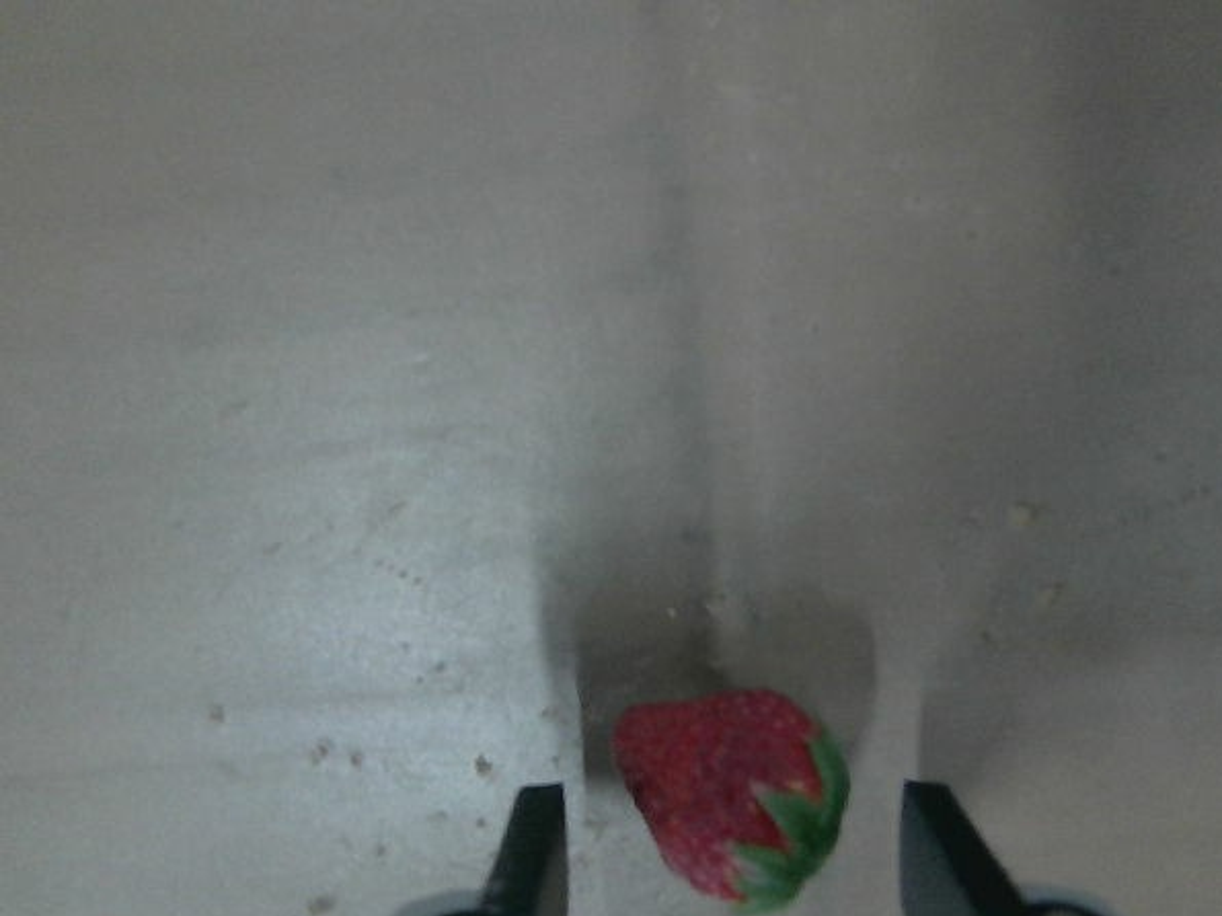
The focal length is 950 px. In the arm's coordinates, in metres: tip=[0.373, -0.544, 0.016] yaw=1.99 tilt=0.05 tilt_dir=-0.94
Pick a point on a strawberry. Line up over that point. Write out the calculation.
Strawberry: pixel (736, 781)
Going straight down, the gripper lands at: (732, 839)
Gap right in the picture ~ 0.000 m
Gap up in the picture ~ 0.015 m
Picture right, in the arm's axes = (cos(yaw), sin(yaw)) = (cos(1.99), sin(1.99)) = (-0.407, 0.913)
Picture up, in the arm's axes = (-sin(yaw), cos(yaw)) = (-0.913, -0.407)
Move = gap right * picture right + gap up * picture up = 0.000 * (-0.407, 0.913) + 0.015 * (-0.913, -0.407) = (-0.014, -0.006) m
New position = tip + move = (0.373, -0.544) + (-0.014, -0.006) = (0.359, -0.550) m
Distance to move = sqrt((-0.014)**2 + (-0.006)**2) = 0.015 m
Lined up before moving (within 0.02 m)? 0.015 < 0.02, so yes
